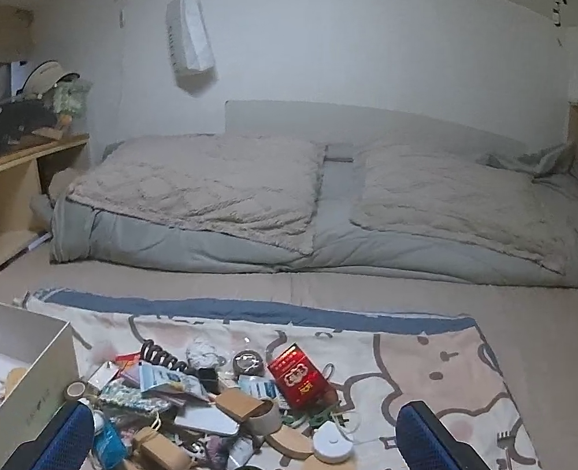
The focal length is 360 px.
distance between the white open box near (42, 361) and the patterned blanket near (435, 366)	60.4 cm
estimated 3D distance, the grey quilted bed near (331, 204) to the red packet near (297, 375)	62.9 cm
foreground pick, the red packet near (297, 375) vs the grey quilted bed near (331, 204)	the red packet
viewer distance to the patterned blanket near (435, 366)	54.1 cm
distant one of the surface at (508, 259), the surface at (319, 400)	the surface at (508, 259)
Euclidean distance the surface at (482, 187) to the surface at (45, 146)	139.0 cm
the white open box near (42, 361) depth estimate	36.0 cm
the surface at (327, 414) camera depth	41.6 cm
